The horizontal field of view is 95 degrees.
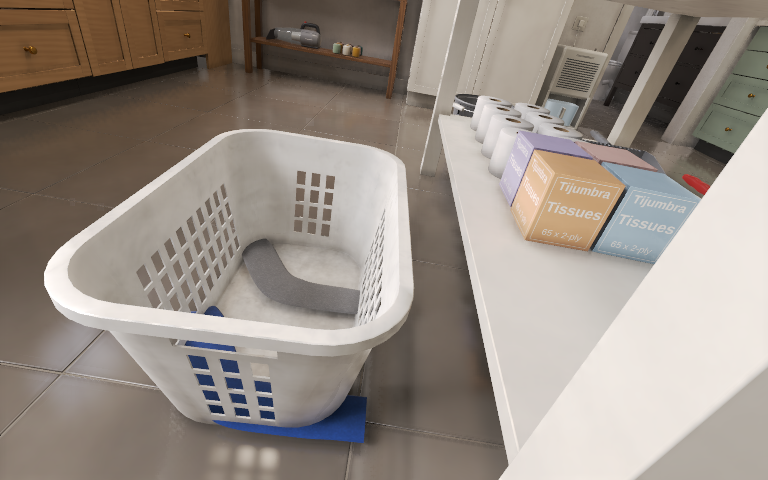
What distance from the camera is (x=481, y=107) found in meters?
1.140

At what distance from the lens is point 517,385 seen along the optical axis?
0.355 meters

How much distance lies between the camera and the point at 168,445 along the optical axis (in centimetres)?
48.1

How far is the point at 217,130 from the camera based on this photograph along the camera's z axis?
1.492 metres

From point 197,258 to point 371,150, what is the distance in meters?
0.418

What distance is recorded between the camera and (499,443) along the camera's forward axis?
557 millimetres

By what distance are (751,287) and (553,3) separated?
2.548 meters

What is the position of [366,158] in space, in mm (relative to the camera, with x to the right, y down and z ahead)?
(-40, -186, 806)

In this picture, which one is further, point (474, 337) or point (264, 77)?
point (264, 77)

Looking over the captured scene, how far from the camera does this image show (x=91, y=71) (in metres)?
1.525

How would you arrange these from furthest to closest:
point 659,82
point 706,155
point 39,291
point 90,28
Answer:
1. point 706,155
2. point 90,28
3. point 659,82
4. point 39,291

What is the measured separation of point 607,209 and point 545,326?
0.845 feet

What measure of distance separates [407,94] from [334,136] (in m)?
1.107

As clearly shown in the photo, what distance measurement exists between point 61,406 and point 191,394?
22.3 centimetres

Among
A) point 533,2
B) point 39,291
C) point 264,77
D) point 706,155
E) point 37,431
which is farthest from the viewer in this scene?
point 706,155

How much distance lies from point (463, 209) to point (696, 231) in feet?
1.732

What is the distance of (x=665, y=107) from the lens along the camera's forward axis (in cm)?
381.2

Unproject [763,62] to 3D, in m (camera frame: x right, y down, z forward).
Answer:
(2.457, -1.149, 2.292)

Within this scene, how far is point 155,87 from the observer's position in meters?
1.870

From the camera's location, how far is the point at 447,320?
0.766 metres

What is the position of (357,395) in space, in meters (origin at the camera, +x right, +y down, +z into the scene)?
(-0.044, 0.258, 0.587)

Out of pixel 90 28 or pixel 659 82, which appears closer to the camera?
pixel 659 82

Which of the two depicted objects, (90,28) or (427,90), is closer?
(90,28)
